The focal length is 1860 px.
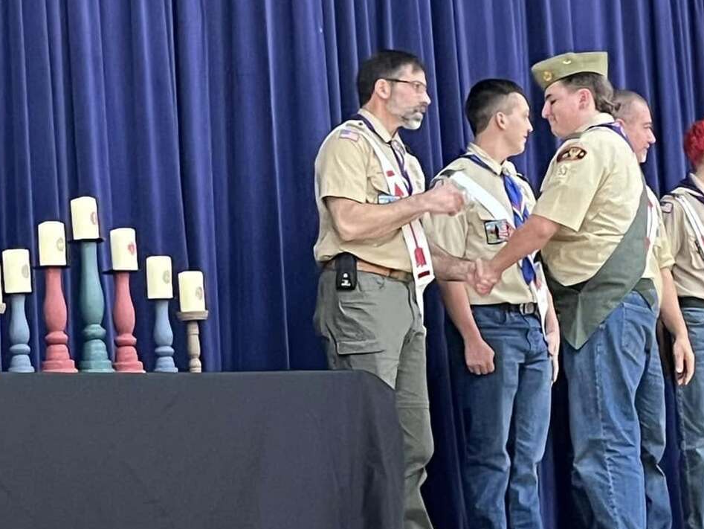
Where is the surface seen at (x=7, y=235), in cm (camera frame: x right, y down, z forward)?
(-89, -7, 475)

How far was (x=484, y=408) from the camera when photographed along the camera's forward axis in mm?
5090

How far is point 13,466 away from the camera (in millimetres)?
3641

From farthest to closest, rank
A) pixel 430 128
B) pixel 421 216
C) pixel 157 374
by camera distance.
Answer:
pixel 430 128
pixel 421 216
pixel 157 374

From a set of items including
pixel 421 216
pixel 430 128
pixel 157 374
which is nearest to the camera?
pixel 157 374

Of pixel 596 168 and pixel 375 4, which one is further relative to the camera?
pixel 375 4

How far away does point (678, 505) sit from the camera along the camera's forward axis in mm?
6216

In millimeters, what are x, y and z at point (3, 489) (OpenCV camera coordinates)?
(-680, 438, 3619)

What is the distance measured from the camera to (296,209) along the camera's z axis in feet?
17.5

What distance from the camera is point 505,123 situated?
5134 mm

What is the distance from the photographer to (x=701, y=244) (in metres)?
5.67

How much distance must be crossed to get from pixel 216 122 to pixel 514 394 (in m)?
1.12

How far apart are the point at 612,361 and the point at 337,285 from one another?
714 mm

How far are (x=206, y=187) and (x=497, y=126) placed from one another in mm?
819

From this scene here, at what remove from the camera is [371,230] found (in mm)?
4658

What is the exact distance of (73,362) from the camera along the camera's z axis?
15.3 feet

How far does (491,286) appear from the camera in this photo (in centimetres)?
487

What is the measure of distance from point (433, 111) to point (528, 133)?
56cm

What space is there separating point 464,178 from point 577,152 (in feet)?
1.94

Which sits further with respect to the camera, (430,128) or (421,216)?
(430,128)

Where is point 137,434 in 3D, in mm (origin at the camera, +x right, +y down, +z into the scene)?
(-441, 351, 3827)

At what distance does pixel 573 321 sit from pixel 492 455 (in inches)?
21.7

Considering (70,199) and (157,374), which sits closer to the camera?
(157,374)
